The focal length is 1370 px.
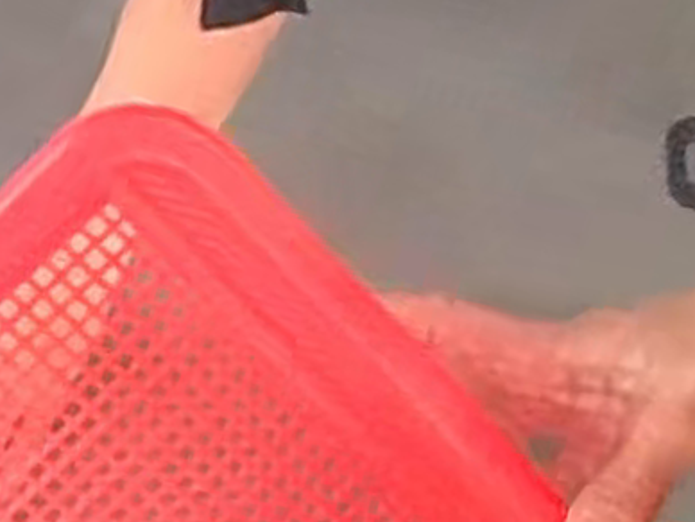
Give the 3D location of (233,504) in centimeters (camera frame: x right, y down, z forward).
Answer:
(-4.0, 8.5, 47.5)

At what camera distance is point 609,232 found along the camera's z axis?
0.801m

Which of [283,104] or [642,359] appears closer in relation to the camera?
[642,359]

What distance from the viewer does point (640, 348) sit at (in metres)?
0.392

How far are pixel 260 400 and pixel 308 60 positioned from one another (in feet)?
1.060

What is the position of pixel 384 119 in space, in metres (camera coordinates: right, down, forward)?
(0.020, -0.078, 0.764)

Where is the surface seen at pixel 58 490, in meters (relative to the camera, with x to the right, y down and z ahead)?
(-0.098, 0.078, 0.457)

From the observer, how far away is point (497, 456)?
0.367 m

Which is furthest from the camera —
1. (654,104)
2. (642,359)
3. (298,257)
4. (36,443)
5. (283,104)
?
(654,104)

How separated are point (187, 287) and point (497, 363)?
0.348 ft

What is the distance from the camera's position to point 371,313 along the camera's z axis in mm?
349

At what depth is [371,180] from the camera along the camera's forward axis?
77.0 cm

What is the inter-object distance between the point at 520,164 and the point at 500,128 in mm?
24

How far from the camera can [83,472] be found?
0.457m

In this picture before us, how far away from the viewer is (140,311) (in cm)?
45.0

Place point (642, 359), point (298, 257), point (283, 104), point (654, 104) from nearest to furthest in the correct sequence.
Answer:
point (298, 257) < point (642, 359) < point (283, 104) < point (654, 104)

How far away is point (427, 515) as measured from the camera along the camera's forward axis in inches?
19.28

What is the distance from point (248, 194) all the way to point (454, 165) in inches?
18.00

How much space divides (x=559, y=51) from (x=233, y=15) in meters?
0.275

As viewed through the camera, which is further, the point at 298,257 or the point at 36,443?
the point at 36,443

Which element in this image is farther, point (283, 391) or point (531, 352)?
point (283, 391)

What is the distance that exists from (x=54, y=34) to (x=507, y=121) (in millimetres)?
264

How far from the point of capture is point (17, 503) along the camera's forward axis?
45.6 centimetres
